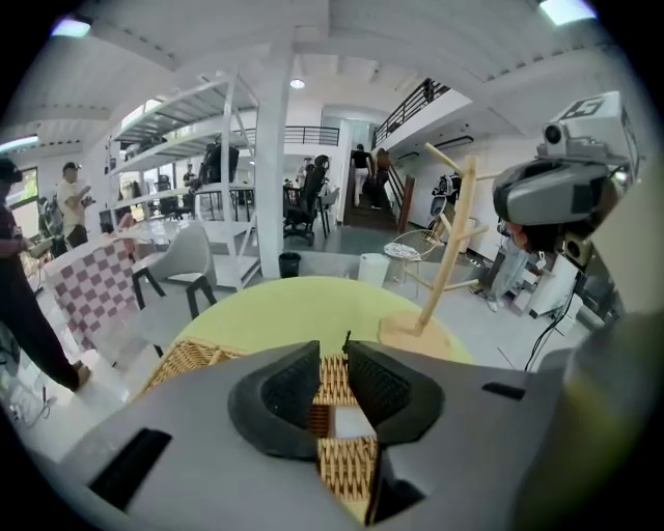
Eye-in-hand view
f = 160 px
The real-world distance between the spot at (x=261, y=192) and the spot at (x=413, y=308) is approximately 1.556 metres.
The real-world distance between the spot at (x=206, y=353) and the spot at (x=346, y=313) is approximately 0.299 metres.
The range from the camera to the spot at (x=413, y=308) is 0.399 metres.
The range from the camera to the spot at (x=261, y=192) is 1.361 metres.
